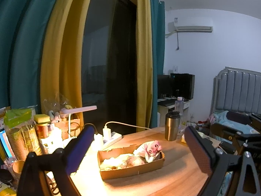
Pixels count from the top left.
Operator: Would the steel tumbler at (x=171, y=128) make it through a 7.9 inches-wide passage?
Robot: Yes.
